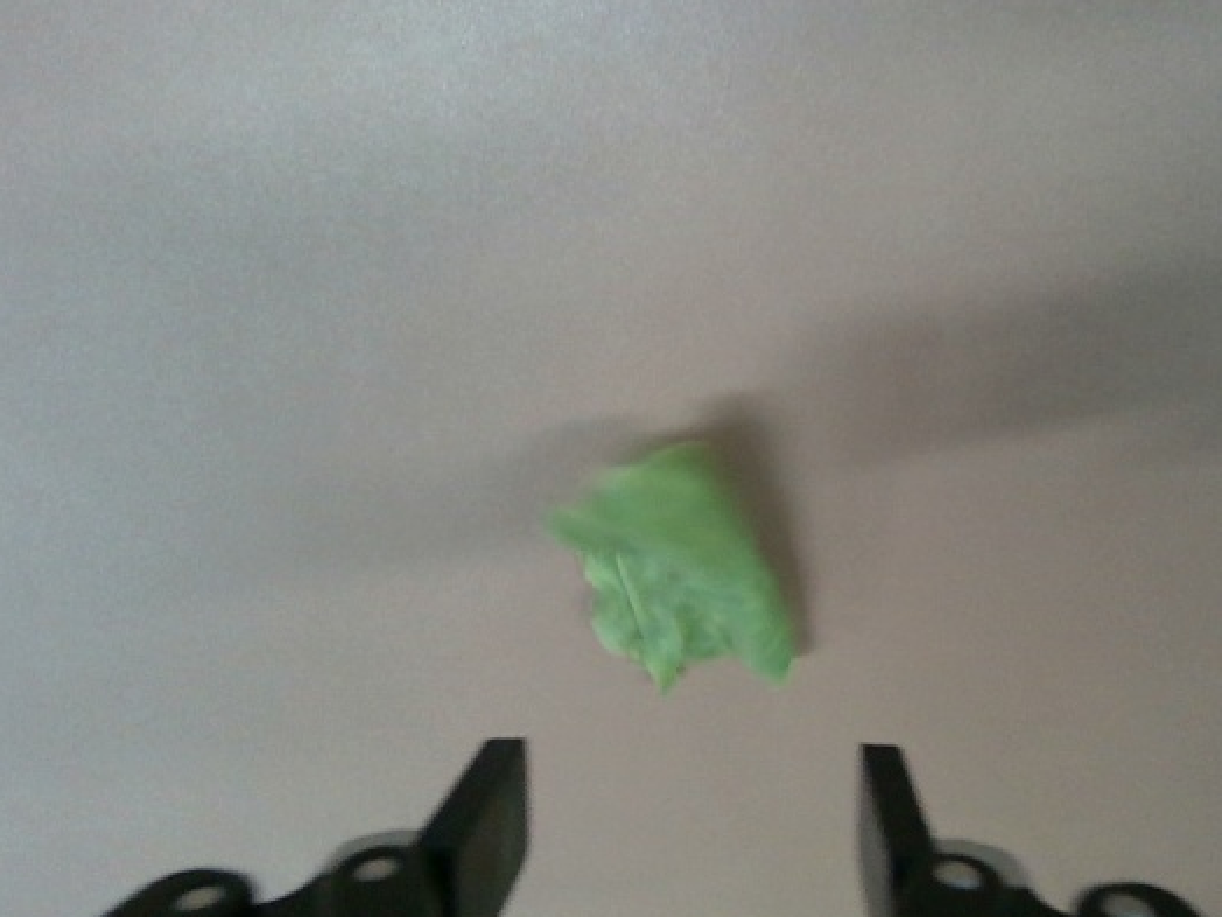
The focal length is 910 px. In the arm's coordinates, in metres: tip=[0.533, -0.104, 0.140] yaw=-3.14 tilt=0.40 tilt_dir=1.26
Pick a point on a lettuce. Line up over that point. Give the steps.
Lettuce: pixel (679, 563)
Spot straight below the gripper: (772, 464)
Offset right in the image ~ -0.031 m
Offset up in the image ~ -0.035 m
Image right, in the arm's axes = (cos(yaw), sin(yaw)) = (cos(-3.14), sin(-3.14)) = (-1.000, -0.002)
Image up, in the arm's axes = (-sin(yaw), cos(yaw)) = (0.002, -1.000)
Move = offset right * image right + offset up * image up = -0.031 * (-1.000, -0.002) + (-0.035) * (0.002, -1.000) = (0.031, 0.035) m
Target = tip + move = (0.533, -0.104) + (0.031, 0.035) = (0.564, -0.069) m
Distance to move = sqrt(0.031**2 + 0.035**2) = 0.047 m
Lined up to begin with (within 0.02 m)? 0.047 >= 0.02, so no
